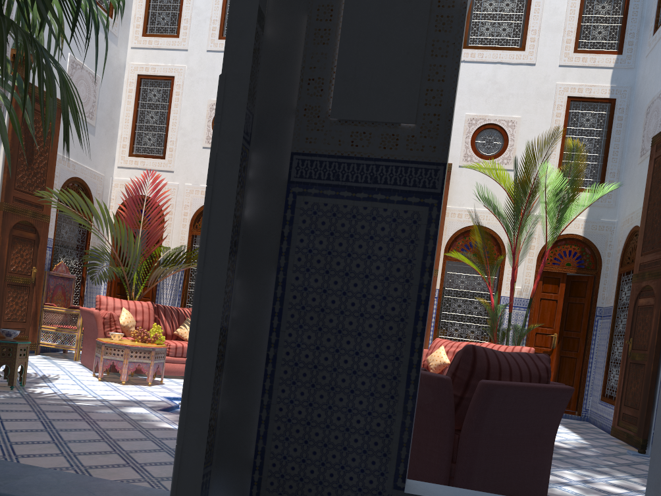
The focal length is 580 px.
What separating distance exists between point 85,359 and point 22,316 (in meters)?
0.87

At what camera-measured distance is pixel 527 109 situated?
20.9 ft

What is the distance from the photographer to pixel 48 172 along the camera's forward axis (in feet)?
19.1

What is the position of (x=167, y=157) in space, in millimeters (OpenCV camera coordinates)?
(-1913, -1047, 7029)

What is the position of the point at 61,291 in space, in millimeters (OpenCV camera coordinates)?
(-2835, 458, 6087)

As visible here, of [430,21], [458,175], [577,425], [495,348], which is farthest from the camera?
[458,175]

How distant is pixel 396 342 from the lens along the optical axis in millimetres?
1685

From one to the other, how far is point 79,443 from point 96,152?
16.0 feet

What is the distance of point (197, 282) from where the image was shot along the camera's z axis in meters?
1.52

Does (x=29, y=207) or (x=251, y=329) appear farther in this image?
(x=29, y=207)

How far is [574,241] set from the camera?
6089 millimetres

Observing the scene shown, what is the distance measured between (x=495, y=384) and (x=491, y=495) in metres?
0.65

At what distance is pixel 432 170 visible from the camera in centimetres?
174

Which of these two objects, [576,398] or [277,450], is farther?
[576,398]

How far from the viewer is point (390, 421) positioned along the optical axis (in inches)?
65.1

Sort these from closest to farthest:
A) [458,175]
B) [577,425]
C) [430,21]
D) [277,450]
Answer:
[277,450] < [430,21] < [577,425] < [458,175]

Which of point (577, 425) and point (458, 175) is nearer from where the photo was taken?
point (577, 425)

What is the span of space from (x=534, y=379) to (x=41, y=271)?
5.01 m

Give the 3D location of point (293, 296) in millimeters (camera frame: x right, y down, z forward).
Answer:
(-112, 149, 1761)

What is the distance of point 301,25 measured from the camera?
189 cm

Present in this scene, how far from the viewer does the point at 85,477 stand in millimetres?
1773

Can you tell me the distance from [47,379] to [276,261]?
3.31 m

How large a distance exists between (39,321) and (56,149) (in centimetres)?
172
